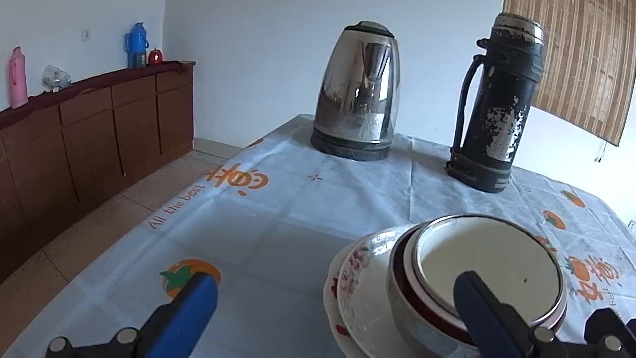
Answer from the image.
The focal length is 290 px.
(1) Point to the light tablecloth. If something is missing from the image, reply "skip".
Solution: [258, 227]
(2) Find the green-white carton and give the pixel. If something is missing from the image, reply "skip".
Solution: skip
